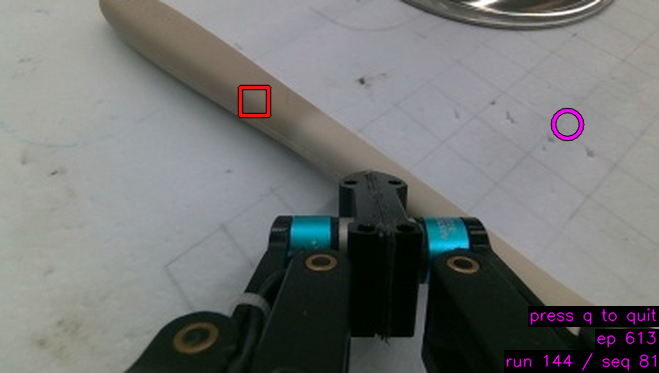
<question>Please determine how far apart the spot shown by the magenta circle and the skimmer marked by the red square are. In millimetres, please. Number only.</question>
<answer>119</answer>
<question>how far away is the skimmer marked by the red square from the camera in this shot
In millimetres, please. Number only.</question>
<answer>122</answer>
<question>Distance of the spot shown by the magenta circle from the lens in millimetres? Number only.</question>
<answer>142</answer>
